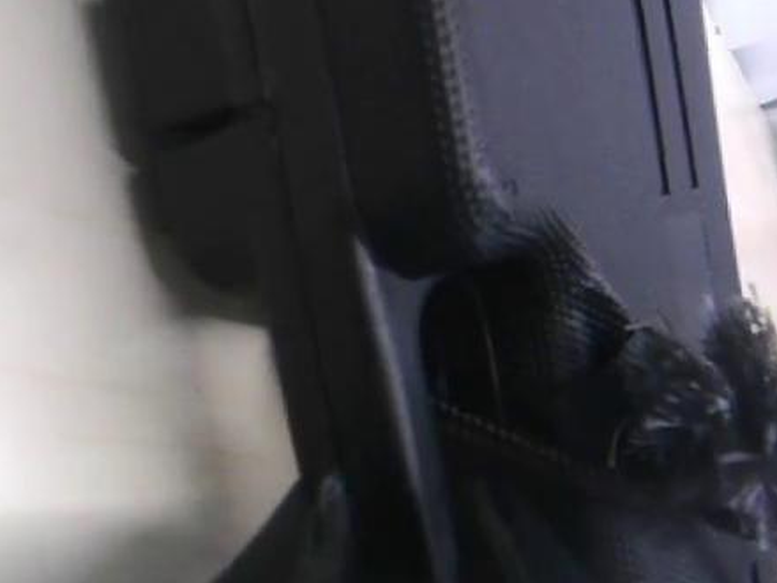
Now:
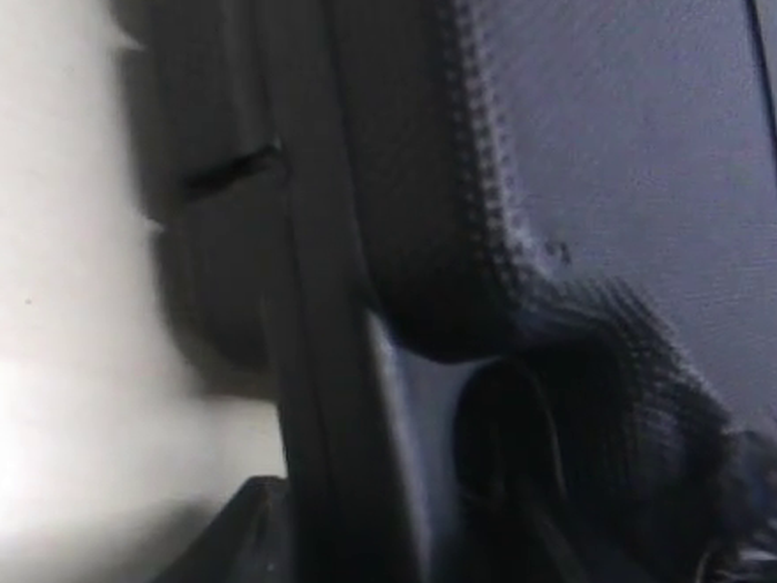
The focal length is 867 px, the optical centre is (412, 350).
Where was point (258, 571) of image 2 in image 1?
on the gripper
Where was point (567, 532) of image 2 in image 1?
on the gripper
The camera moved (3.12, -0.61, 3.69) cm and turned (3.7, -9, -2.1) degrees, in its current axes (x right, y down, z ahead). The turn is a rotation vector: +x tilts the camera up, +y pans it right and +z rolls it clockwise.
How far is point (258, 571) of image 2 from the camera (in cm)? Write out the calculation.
In image 1: it moves with the camera, so can't triangulate
Estimated depth ≈ 8.9 cm
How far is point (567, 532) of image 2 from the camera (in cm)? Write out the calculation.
In image 1: it moves with the camera, so can't triangulate
Estimated depth ≈ 9.8 cm
